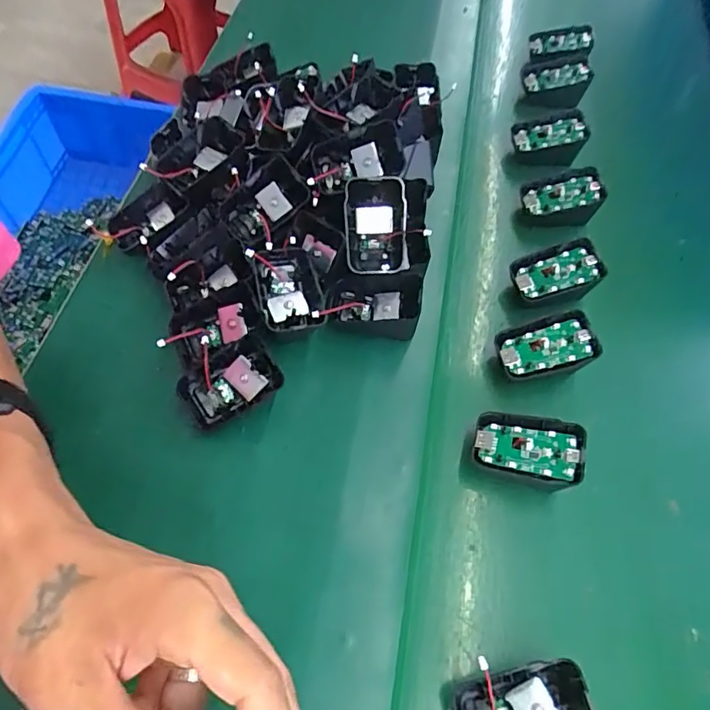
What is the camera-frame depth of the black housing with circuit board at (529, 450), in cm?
35.3
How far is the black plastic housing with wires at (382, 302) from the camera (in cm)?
38.9
